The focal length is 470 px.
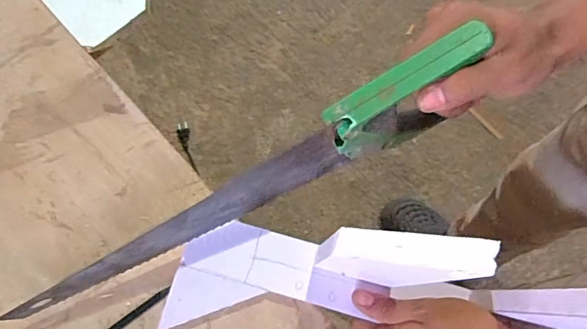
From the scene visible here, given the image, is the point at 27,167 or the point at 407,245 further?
the point at 27,167

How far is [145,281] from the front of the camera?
0.409 m

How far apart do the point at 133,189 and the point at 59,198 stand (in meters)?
0.069

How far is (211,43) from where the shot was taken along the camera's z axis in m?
1.310

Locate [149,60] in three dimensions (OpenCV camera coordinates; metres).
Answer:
(-0.392, -0.280, 1.274)

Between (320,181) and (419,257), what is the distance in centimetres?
94.5

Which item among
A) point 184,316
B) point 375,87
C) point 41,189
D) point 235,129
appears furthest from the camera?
point 235,129

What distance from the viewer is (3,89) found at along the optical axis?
0.453m

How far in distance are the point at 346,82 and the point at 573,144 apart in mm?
713

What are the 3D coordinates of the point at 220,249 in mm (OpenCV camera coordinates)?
(-65, 76, 406)

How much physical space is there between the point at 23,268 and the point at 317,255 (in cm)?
26.8

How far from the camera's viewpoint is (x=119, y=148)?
1.465ft

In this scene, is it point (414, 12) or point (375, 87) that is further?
point (414, 12)

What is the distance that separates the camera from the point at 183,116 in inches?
48.65

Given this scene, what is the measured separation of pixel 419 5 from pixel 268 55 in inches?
17.59

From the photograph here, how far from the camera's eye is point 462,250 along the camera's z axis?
0.252 meters

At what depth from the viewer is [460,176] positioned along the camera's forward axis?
1238mm

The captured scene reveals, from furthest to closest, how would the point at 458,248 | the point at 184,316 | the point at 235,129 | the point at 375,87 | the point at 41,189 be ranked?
the point at 235,129 > the point at 41,189 > the point at 184,316 > the point at 375,87 > the point at 458,248

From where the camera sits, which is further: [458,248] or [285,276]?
[285,276]

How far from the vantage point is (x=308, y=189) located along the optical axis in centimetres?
120.0

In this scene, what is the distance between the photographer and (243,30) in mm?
1321

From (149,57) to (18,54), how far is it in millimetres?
834

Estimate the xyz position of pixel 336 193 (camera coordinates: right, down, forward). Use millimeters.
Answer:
(110, 77, 1209)
